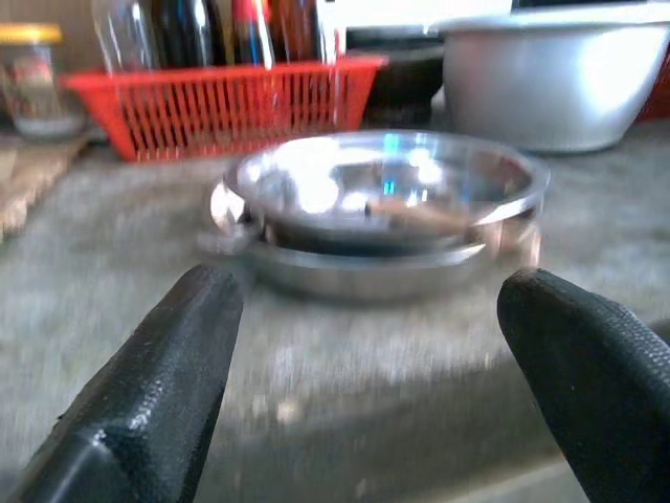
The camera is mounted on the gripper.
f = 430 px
Operator: Tell me: the spot at pixel 89,221 or the spot at pixel 108,325, which is nearer the camera?
Robot: The spot at pixel 108,325
Operator: Checking: how far is the spot at pixel 93,301 from my camera right now? Measure in mm. A rough figure will do.
Robot: About 209 millimetres
Operator: Range to the spot at pixel 104,21? Measure in mm. A rough figure will do.
Robot: About 382 millimetres
Operator: I'd like the distance from the camera to the spot at pixel 51,375. Measure in mm. A rough figure will do.
Robot: About 164 millimetres
Operator: Of the two, the spot at pixel 515,130 and the spot at pixel 484,385, which is closest to the camera?
Robot: The spot at pixel 484,385
